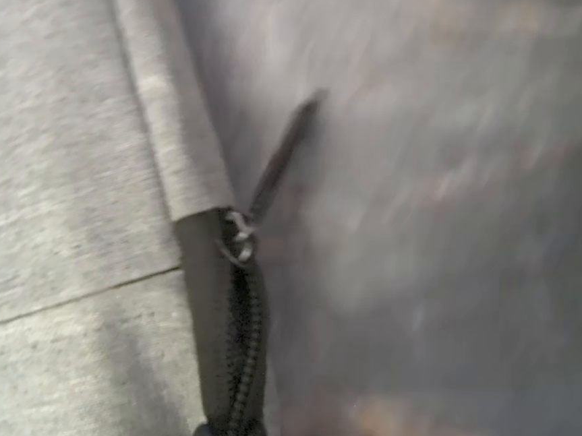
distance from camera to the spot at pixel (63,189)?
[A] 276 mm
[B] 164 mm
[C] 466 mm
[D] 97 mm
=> D
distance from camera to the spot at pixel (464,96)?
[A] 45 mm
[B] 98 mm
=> B
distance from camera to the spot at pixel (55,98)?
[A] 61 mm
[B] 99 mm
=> B
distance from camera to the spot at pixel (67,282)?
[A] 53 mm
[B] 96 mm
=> B
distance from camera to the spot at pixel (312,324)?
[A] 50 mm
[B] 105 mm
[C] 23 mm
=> B
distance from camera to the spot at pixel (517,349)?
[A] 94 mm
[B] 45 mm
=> A
